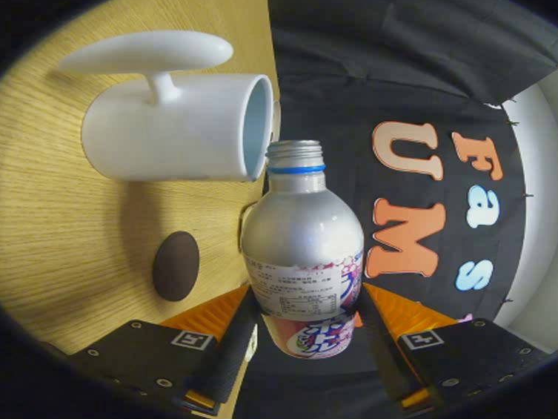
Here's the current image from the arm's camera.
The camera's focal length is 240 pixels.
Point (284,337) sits 12.6 cm from the camera.
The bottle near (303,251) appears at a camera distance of 9.9 cm.
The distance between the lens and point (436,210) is 75.4 cm.
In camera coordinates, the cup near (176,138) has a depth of 9.2 cm.
